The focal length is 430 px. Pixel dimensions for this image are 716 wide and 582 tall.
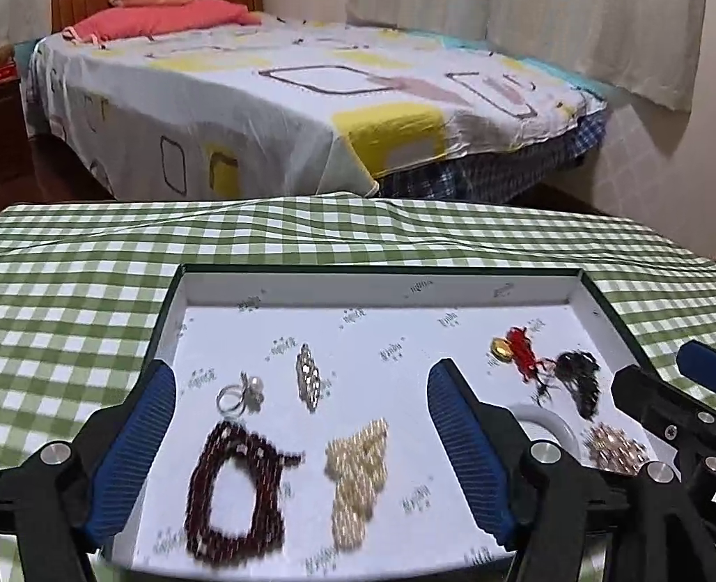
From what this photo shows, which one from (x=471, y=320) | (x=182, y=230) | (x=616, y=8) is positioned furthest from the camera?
(x=616, y=8)

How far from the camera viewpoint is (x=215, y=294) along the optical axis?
0.991 ft

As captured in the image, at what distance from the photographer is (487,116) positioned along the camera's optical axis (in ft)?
2.430

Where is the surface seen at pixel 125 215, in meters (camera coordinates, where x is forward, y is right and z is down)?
(0.437, -0.267, -0.084)

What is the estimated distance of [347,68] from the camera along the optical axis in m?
0.804

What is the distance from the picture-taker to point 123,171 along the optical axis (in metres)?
0.944

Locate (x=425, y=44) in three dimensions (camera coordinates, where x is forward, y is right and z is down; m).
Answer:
(1.501, 0.299, -0.971)

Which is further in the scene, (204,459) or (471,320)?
(471,320)

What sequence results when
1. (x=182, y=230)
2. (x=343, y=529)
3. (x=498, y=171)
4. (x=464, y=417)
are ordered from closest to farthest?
(x=464, y=417)
(x=343, y=529)
(x=182, y=230)
(x=498, y=171)

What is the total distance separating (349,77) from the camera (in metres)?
0.712

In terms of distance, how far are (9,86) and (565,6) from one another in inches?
91.64

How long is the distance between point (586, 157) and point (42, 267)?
6.016 feet

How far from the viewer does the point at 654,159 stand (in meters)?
1.348

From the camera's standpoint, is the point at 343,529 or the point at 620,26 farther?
the point at 620,26

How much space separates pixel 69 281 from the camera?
0.980 ft

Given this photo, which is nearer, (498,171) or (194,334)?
(194,334)

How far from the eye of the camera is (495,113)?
0.810 meters

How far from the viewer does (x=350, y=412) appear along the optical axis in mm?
249

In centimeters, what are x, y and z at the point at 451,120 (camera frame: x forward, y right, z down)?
(62.8, 15.3, -26.2)

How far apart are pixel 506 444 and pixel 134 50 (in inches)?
55.58

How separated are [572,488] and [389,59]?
1.157m

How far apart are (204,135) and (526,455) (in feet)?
2.262

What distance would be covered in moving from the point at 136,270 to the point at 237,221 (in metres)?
0.116
